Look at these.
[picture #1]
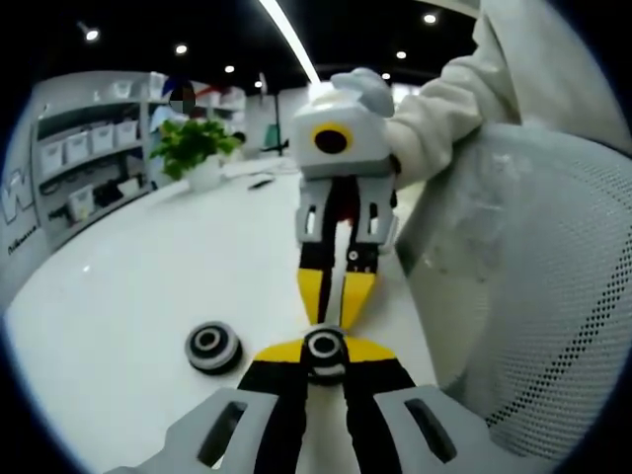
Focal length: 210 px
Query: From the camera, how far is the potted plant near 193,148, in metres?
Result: 0.590 meters
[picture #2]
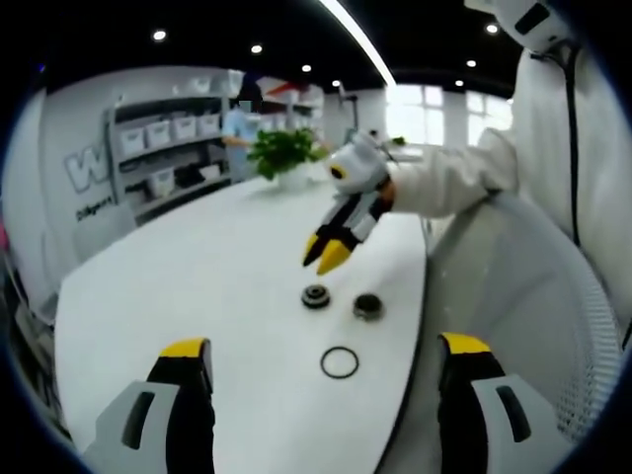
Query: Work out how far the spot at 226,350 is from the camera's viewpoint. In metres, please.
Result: 0.235 meters
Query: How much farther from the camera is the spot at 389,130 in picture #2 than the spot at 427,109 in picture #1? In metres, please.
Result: 4.293 meters
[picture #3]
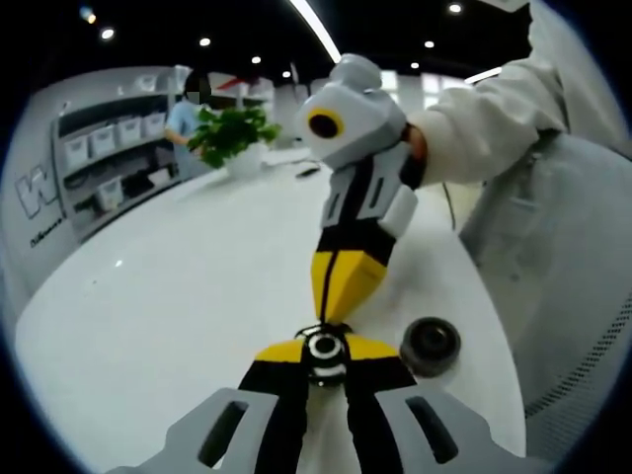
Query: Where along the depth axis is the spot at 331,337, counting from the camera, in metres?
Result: 0.124 meters
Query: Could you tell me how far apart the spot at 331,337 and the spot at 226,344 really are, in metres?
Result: 0.088 meters
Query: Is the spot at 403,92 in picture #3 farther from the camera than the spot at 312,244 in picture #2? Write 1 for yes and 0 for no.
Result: 1
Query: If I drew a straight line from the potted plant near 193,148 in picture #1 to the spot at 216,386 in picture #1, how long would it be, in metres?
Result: 0.751 meters
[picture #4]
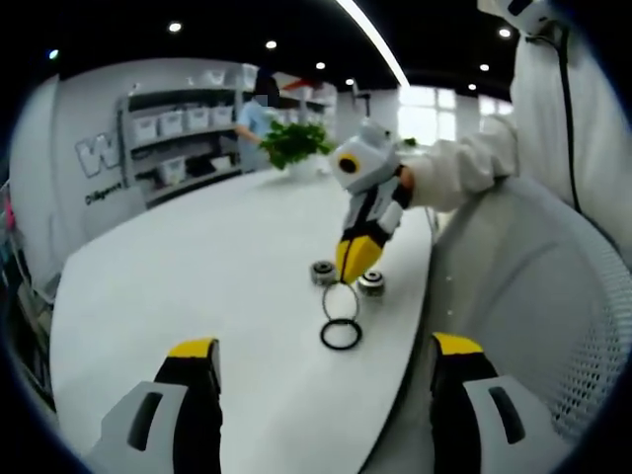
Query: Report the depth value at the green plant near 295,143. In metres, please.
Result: 0.853 meters
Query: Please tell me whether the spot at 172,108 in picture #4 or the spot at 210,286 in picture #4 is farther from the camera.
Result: the spot at 172,108 in picture #4
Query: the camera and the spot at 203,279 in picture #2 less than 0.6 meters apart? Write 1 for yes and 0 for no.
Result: 1
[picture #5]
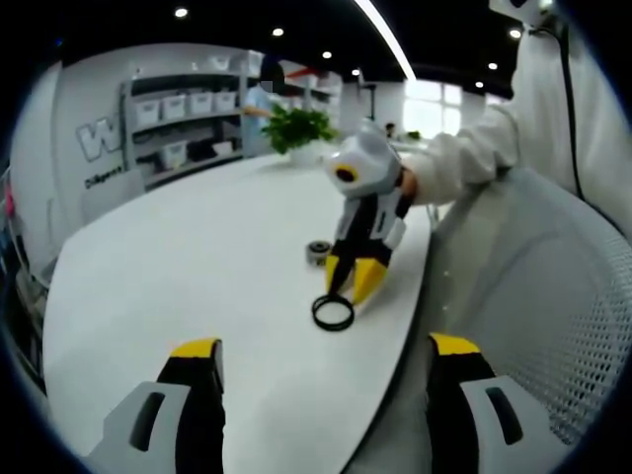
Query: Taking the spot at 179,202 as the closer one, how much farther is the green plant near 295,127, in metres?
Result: 0.236 meters
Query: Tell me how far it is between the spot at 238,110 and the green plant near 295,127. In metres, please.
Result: 1.782 meters
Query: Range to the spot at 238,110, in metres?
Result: 1.978 meters
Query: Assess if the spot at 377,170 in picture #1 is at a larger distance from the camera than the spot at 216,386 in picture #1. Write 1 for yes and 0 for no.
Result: 1
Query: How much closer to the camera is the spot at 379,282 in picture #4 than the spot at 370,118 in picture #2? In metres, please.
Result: 4.280 meters
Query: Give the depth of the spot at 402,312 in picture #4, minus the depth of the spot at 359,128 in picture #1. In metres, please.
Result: 0.120 meters
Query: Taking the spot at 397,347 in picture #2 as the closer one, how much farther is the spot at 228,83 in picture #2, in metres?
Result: 1.674 meters
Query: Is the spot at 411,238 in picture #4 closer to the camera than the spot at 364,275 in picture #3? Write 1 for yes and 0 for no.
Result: 0
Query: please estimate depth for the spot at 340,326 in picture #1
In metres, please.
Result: 0.141 meters
